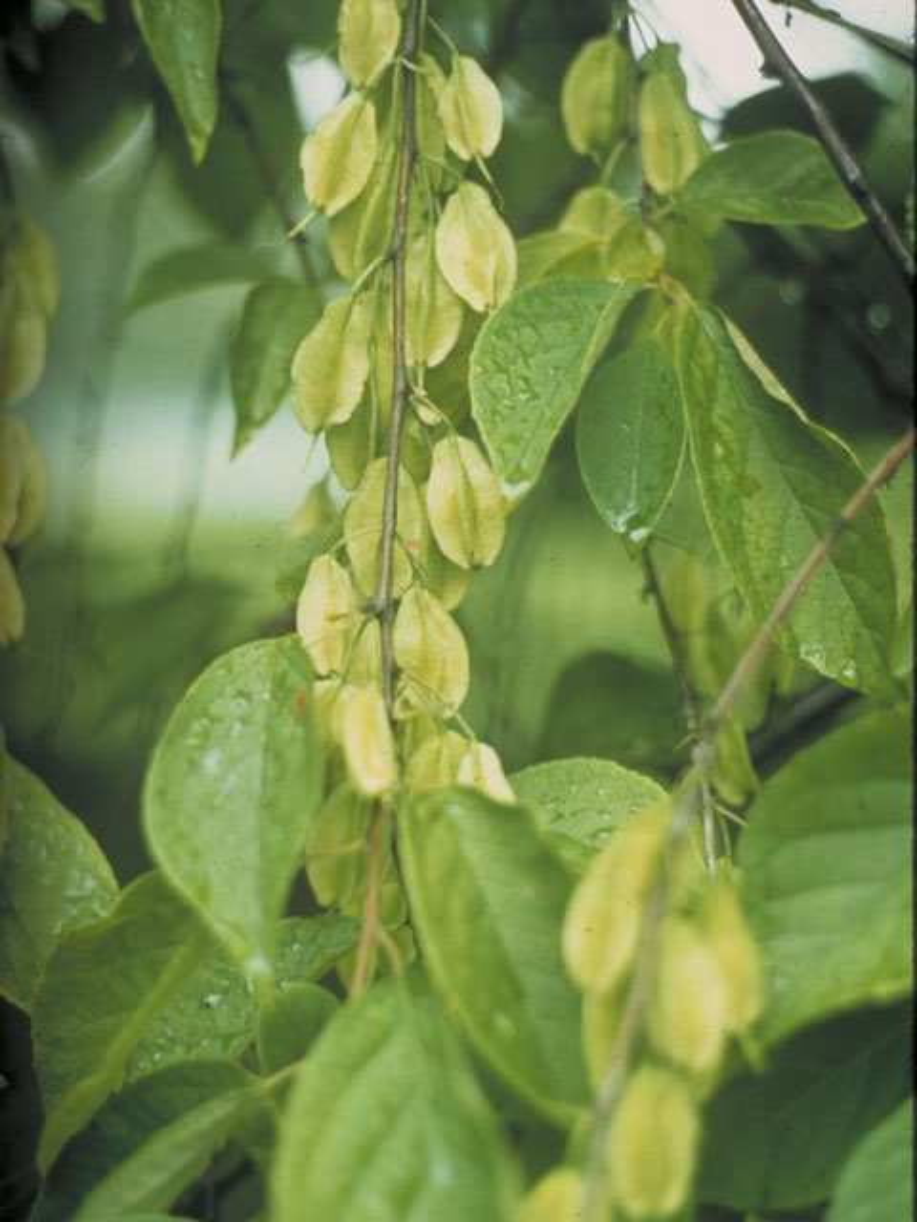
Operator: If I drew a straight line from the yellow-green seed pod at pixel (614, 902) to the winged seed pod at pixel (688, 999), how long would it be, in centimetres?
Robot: The distance is about 2.3cm.
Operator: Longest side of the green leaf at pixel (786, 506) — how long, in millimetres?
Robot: I make the green leaf at pixel (786, 506) about 109mm.
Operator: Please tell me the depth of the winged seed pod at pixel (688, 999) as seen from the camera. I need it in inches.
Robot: Roughly 15.6in from the viewpoint.
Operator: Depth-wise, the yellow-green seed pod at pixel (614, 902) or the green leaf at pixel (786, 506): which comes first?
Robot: The yellow-green seed pod is nearer.
